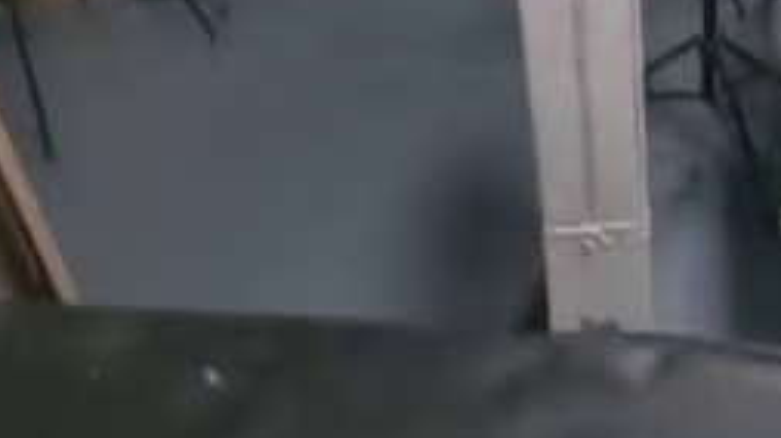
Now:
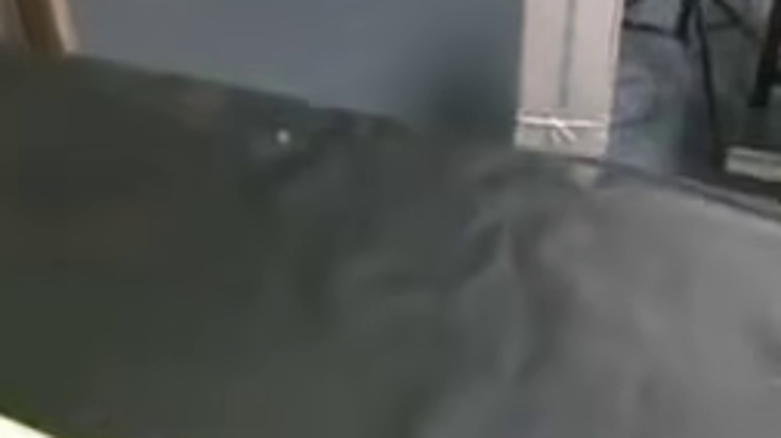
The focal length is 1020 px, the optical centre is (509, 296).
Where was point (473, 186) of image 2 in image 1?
[480, 412]
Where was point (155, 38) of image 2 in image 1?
[166, 196]
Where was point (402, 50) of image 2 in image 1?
[420, 163]
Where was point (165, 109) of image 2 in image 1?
[55, 362]
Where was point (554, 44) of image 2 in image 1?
[572, 143]
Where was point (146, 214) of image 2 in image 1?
out of view
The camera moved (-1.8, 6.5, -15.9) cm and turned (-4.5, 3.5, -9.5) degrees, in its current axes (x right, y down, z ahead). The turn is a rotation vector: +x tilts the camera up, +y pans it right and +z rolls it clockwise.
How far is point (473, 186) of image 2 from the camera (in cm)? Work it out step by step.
In image 1: (480, 412)
Lens distortion: small
With the camera's turn undone = (480, 412) rotated by (4.5, -3.5, 9.5) degrees = (406, 321)
Disparity in y = 321 - 186 = 135 px
Pixels from centre = 321 - 296 = 25 px
Depth = (focal length × move down - pixels from centre × move ahead) / disparity = (1020 × 6.5 - 25 × (-15.9)) / 135 = (6630 - (-397.5)) / 135 = 7027.5 / 135 = 52.1 cm
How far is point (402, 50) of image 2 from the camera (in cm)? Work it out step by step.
In image 1: (420, 163)
Lens distortion: small
With the camera's turn undone = (420, 163) rotated by (4.5, -3.5, 9.5) degrees = (386, 61)
Disparity in x = 386 - 402 = -16 px
Pixels from centre = 386 - 509 = -123 px
Depth = (focal length × move right - pixels from centre × move ahead) / disparity = (1020 × (-1.8) - (-123) × (-15.9)) / (-16) = (-1836 - 1955.7) / (-16) = -3791.7 / (-16) = 237.0 cm
